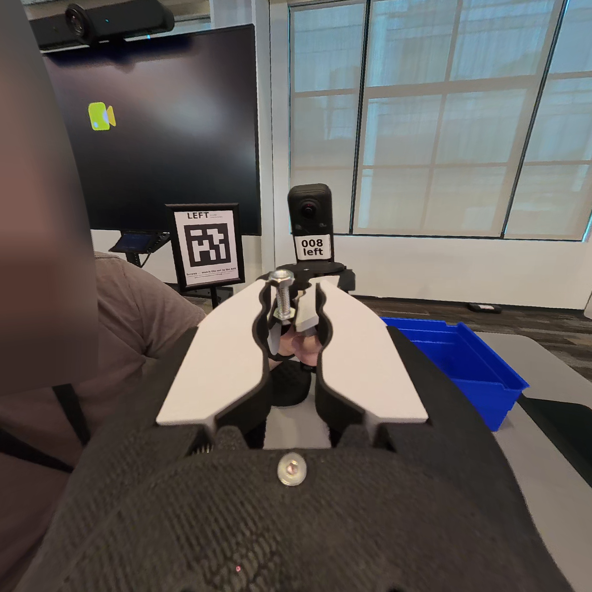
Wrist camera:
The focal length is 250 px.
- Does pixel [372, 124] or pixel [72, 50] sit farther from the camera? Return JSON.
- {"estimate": "pixel [372, 124]"}
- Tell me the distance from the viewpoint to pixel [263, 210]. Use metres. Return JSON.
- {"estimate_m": 2.61}
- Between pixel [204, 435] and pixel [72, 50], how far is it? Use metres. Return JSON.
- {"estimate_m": 2.22}
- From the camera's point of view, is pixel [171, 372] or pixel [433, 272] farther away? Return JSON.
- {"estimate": "pixel [433, 272]"}
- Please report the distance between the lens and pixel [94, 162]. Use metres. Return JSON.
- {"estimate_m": 1.54}
